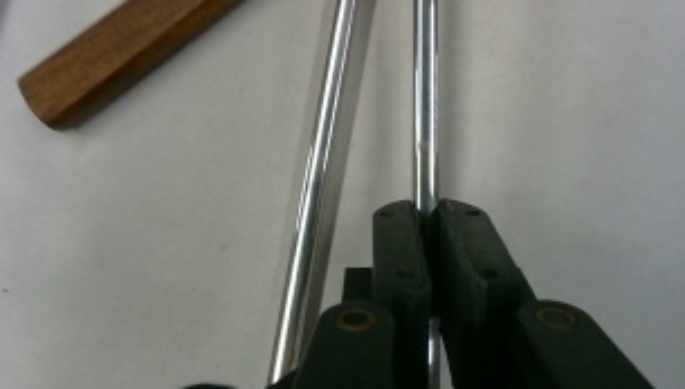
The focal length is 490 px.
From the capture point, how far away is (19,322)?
13.7cm

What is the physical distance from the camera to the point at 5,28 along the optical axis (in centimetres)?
14.4

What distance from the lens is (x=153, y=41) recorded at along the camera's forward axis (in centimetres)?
12.7

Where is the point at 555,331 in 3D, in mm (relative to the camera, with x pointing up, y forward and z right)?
(-19, 64, 29)

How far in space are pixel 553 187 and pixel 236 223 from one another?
0.08m

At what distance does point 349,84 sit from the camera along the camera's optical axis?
128mm

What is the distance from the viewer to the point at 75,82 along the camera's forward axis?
0.13 m

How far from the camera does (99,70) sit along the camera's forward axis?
128 mm

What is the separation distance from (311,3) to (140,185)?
0.07 metres

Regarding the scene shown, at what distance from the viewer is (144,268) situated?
0.13 meters

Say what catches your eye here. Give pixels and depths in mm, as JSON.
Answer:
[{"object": "thin metal chopstick", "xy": [423, 106], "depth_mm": 122}]

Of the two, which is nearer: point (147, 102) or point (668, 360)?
point (668, 360)

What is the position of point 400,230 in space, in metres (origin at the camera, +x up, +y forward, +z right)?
(-0.007, 0.092, 0.011)

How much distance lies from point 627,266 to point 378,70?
7.9cm

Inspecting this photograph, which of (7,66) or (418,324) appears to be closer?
(418,324)

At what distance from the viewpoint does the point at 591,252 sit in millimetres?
114

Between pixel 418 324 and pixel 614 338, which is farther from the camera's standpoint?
pixel 614 338

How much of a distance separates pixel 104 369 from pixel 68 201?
46 mm
